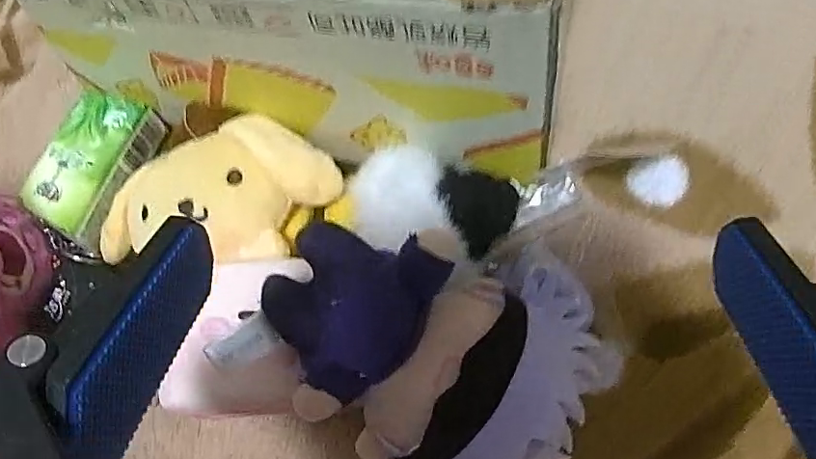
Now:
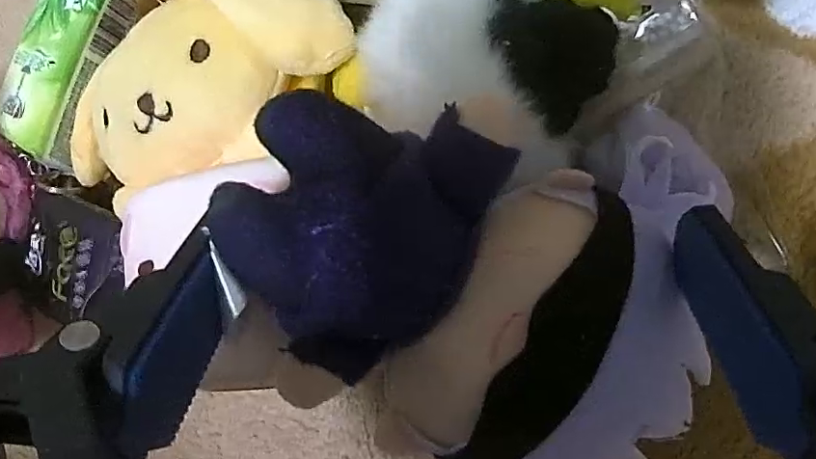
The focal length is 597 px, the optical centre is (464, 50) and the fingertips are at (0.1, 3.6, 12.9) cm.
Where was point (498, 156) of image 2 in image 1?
[441, 267]
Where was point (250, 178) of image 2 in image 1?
[287, 272]
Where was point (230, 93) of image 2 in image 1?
[252, 209]
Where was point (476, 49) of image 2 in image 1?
[429, 199]
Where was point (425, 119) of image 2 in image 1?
[396, 241]
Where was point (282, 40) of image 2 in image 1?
[295, 178]
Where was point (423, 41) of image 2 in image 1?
[395, 192]
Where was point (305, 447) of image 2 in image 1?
out of view
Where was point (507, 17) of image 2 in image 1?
[449, 181]
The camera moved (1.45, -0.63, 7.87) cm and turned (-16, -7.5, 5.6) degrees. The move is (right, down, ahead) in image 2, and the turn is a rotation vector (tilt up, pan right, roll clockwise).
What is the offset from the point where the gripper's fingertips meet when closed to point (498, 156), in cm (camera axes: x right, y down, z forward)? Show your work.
Same point in image 1: (441, 267)
Lens distortion: too large to triangulate
Depth ≈ 10.4 cm
Right of the camera = (x - centre x) * depth / focal length = (498 - 464) * 10.4 / 597 = 0.6 cm
Down from the camera = (y - centre y) * depth / focal length = (156 - 50) * 10.4 / 597 = 1.8 cm
From the fingertips = (right, down, depth) - fingertips = (0.6, 1.8, 10.4) - (0.1, 3.6, 12.9) = (0.5, -1.8, -2.5) cm
Would the fingertips close on that exact spot? no
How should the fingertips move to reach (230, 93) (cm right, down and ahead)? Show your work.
Same point in image 1: (252, 209)
Lens distortion: large, but it mostly cancels out here
With the camera's turn undone = (252, 209) rotated by (16, 7.5, -5.6) degrees = (350, 51)
Parallax in x = 350 - 230 = 120 px
Pixels from centre = 350 - 464 = -114 px
Depth = (focal length * move right - pixels from centre * move ahead) / parallax = (597 * 1.45 - (-114) * 7.87) / 120 = (865.65 - (-897.18)) / 120 = 1762.83 / 120 = 14.7 cm
Right of the camera ≈ -6.1 cm
Down from the camera ≈ 1.1 cm
From the fingertips = (right, down, depth) - fingertips = (-6.1, 1.1, 14.7) - (0.1, 3.6, 12.9) = (-6.2, -2.5, 1.8) cm
Would the fingertips close on that exact spot? no
